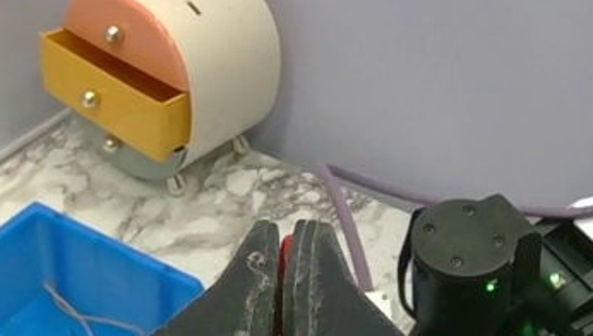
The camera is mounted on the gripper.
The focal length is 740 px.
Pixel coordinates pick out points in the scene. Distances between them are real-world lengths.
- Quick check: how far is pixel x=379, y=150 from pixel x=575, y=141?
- They're about 26.1cm apart.
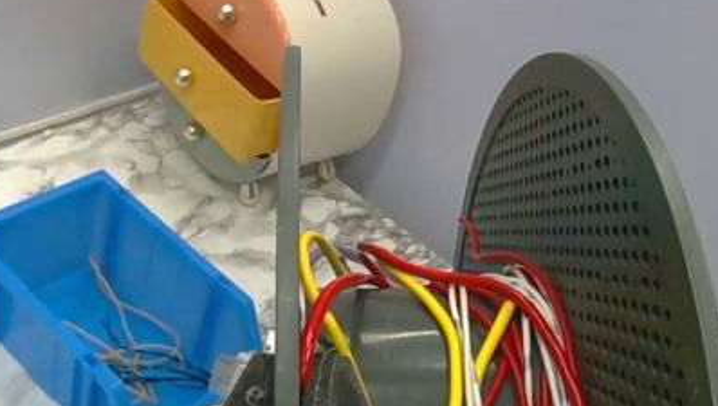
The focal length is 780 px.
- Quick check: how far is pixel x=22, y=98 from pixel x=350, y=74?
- They're about 38.3cm apart.
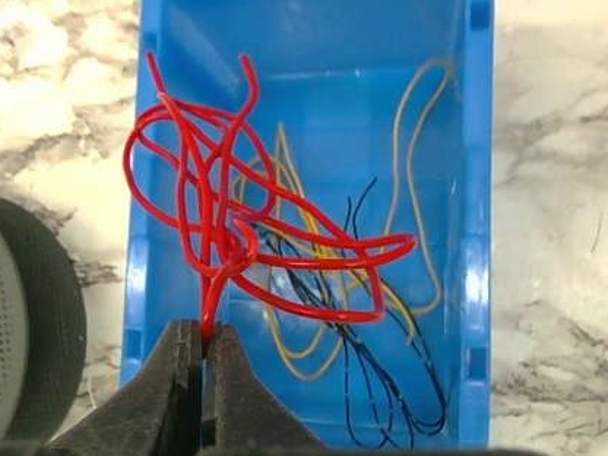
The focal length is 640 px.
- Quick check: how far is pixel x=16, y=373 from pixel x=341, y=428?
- They're about 18.2cm apart.
